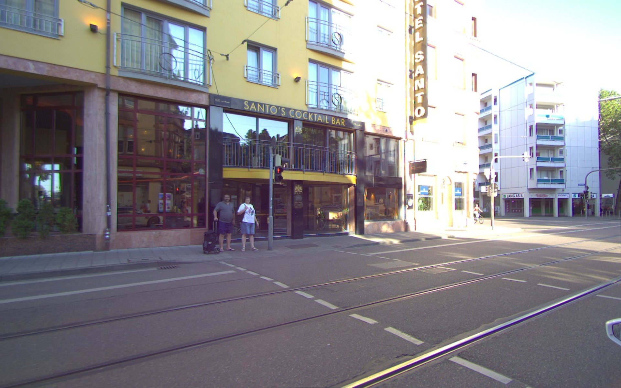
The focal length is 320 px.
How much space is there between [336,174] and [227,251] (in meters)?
6.23

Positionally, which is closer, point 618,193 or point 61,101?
point 61,101

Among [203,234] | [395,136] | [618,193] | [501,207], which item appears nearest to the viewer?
[203,234]

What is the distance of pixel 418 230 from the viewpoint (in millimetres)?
16679

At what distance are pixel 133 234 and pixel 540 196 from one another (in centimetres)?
5588

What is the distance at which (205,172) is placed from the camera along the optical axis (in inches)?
458

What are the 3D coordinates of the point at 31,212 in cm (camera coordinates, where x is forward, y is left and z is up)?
(907, 801, -45)

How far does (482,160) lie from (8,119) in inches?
2165

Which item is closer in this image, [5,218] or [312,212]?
[5,218]

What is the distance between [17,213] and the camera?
907 cm

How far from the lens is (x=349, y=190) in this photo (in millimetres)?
15615

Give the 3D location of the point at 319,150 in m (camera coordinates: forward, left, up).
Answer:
(13.94, -0.29, 1.93)

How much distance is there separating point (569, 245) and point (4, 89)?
1952 centimetres

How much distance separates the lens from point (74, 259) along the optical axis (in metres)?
8.29

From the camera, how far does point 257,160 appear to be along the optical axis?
41.7 ft

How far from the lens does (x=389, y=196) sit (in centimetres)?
1796

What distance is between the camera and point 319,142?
48.8 ft

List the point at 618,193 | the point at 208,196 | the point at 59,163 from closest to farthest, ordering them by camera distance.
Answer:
the point at 208,196 < the point at 59,163 < the point at 618,193

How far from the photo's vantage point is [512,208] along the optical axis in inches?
1885

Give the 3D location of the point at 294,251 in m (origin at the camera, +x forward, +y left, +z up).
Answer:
(10.62, 0.61, -1.77)

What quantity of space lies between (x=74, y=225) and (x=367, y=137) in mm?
12742

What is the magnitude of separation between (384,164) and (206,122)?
9598 millimetres

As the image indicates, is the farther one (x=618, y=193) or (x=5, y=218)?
(x=618, y=193)
